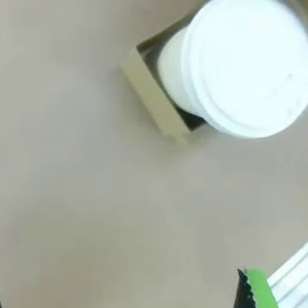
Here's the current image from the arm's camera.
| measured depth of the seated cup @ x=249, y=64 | 0.242 m |
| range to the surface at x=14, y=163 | 0.379 m |
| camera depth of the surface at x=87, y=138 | 0.393 m |
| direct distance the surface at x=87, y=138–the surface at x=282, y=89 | 0.206 m |
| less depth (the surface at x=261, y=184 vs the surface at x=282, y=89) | the surface at x=282, y=89 |
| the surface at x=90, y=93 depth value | 0.393 m |
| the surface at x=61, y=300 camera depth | 0.391 m |
